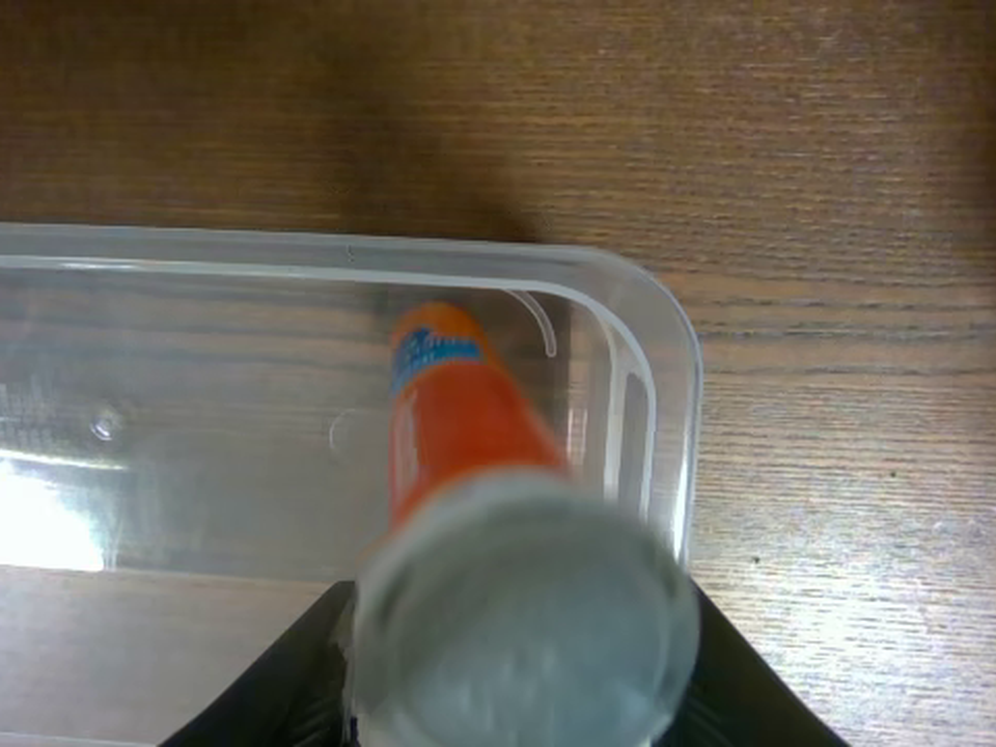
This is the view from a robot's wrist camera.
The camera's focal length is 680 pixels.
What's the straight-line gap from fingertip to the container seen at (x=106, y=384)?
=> My estimate: 173 millimetres.
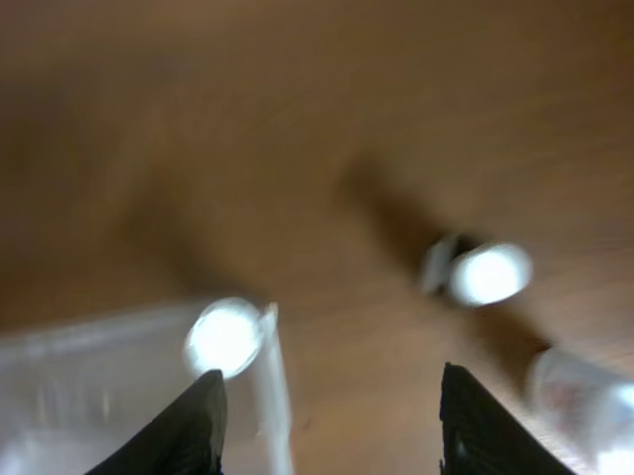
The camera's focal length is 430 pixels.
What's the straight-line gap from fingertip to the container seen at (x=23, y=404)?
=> My estimate: 379 millimetres.
